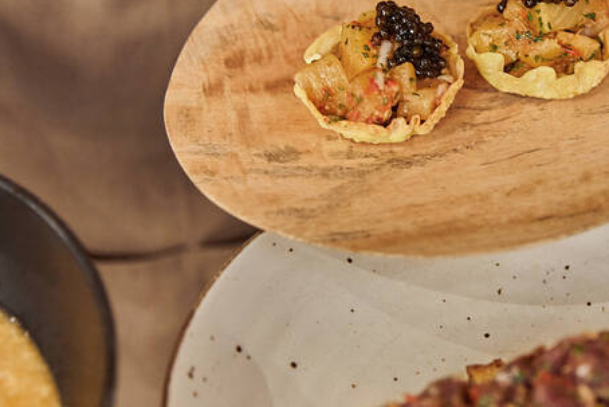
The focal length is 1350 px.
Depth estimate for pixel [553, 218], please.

Close to 42.5 cm.

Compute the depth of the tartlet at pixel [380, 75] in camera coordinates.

That's 48.4 cm.

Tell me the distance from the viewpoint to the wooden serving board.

Maybe 46.6 cm.

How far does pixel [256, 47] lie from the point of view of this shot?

Approximately 48.5 cm.

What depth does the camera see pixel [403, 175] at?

45.1 cm or so.

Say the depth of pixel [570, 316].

Its depth is about 45.4 cm.

